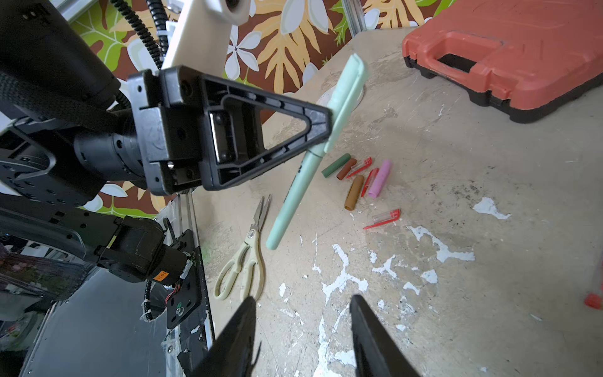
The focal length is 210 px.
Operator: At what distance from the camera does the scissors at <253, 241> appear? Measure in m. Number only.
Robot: 0.376
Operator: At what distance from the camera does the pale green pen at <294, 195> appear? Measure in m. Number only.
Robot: 0.146
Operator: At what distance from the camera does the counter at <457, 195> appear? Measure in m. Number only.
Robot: 0.259
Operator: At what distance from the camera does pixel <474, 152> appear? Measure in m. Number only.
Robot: 0.277
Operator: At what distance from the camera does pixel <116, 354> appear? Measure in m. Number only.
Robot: 0.407
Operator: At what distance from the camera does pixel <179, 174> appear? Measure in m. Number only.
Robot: 0.128
